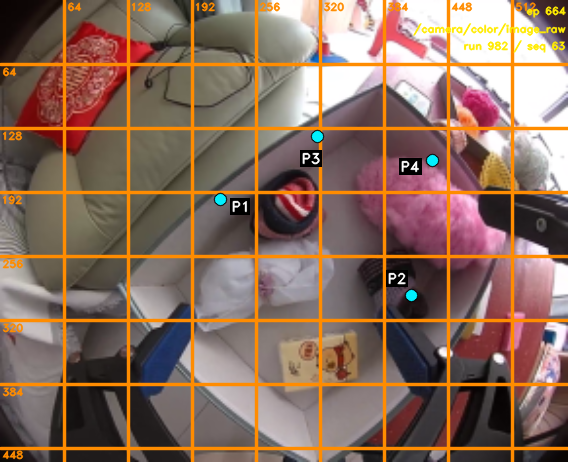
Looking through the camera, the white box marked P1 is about 138 millimeters away.
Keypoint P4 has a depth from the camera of 178 millimeters.
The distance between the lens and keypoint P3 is 165 millimeters.
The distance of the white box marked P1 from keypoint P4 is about 207 millimeters.
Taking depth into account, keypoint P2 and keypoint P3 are 151 millimeters apart.
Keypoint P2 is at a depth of 151 millimeters.
